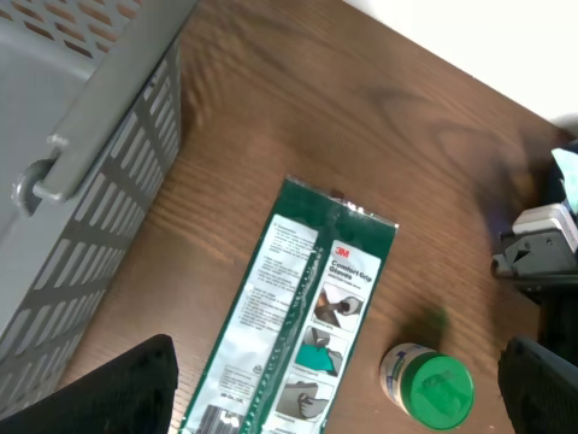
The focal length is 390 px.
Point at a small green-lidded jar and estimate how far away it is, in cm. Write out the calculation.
Pixel: (430, 386)
Endpoints: (385, 356), (469, 412)
Size in pixels = sqrt((469 - 385)^2 + (412 - 356)^2) = 101 px
Actual size ≈ 9.7 cm
Distance = focal length * actual size / size in pixels = 390 * 9.7 / 101 = 37.5 cm
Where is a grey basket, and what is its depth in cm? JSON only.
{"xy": [59, 181], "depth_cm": 13.4}
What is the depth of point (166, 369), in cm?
9.1
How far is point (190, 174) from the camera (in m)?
0.414
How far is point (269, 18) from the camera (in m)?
0.465
